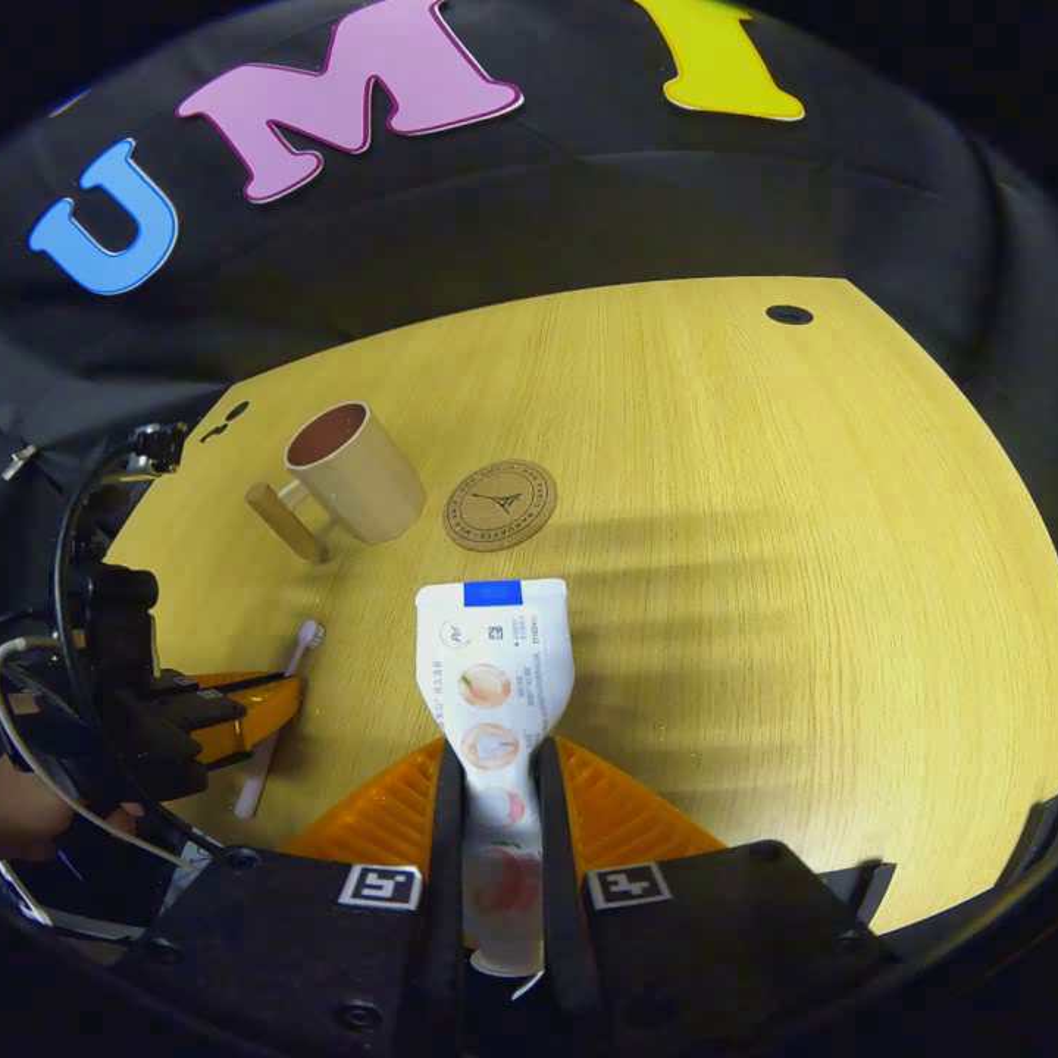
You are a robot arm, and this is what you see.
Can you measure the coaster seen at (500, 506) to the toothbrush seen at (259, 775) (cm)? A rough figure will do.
30 cm.

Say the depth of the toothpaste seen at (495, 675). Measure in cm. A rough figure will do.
13 cm.

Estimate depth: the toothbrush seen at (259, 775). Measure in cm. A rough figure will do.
28 cm.

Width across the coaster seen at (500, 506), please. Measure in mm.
94 mm.

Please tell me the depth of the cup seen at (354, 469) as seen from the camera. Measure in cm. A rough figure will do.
34 cm.

